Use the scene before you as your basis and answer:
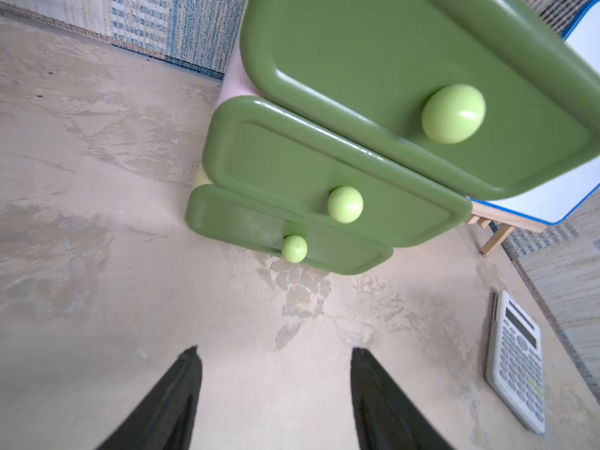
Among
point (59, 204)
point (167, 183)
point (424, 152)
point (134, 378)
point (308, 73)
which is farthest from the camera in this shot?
point (167, 183)

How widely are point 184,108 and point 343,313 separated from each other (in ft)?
0.966

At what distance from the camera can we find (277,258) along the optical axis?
0.860ft

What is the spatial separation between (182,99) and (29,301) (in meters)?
0.251

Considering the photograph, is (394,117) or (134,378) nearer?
(394,117)

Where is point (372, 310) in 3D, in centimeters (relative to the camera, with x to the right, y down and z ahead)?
(8.0, 9.0, 29.4)

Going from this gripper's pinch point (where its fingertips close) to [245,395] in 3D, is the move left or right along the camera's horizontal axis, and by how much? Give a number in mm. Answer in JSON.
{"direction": "left", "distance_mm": 34}

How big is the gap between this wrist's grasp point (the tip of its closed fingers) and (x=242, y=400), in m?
0.126

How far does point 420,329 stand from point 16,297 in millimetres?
377

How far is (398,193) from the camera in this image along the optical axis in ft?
0.541

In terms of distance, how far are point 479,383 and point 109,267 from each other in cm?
41.5

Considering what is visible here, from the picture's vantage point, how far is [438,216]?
0.184 m

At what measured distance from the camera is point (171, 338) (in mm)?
184

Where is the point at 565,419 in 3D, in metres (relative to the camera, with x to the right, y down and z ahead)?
(0.354, 0.244, 0.377)

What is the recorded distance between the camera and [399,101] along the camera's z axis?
11.5cm

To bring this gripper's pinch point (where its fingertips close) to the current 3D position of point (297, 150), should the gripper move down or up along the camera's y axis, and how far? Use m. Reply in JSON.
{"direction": "up", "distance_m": 0.087}

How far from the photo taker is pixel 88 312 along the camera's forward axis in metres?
0.166

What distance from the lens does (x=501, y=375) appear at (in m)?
0.331

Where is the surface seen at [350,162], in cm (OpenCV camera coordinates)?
(2.7, -3.3, 14.1)

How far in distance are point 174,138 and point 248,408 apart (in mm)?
256

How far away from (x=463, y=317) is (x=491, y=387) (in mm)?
77

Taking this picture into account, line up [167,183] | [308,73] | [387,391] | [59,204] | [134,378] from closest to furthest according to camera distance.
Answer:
[387,391] → [308,73] → [134,378] → [59,204] → [167,183]

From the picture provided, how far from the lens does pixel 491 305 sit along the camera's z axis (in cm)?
42.2

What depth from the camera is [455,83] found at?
0.109 m

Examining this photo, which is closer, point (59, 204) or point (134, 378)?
point (134, 378)

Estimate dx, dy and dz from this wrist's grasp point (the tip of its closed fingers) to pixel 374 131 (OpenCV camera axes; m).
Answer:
(0.044, -0.091, 0.029)

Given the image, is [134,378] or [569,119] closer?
[569,119]
